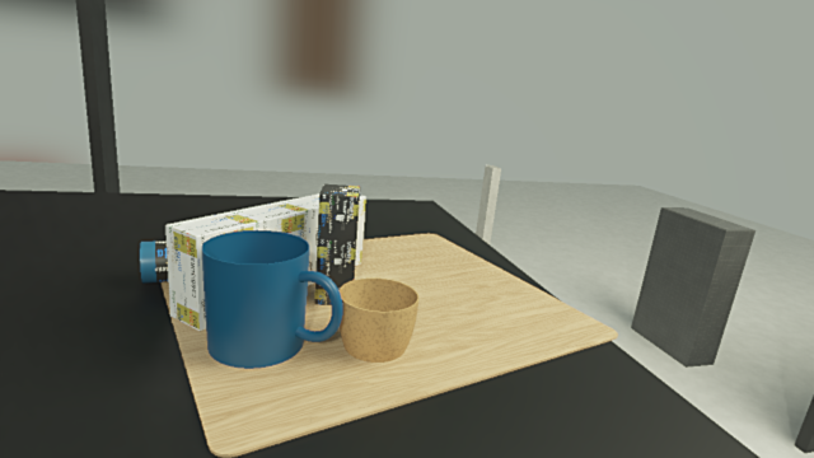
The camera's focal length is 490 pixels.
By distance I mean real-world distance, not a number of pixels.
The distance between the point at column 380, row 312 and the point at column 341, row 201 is 14.5 cm.
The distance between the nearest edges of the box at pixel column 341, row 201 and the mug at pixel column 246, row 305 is 5.1 cm.
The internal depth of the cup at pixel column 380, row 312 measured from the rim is 5.3 cm.
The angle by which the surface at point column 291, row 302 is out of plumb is 2 degrees.
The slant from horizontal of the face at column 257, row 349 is 88 degrees.
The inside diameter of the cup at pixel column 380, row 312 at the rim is 7.4 cm.
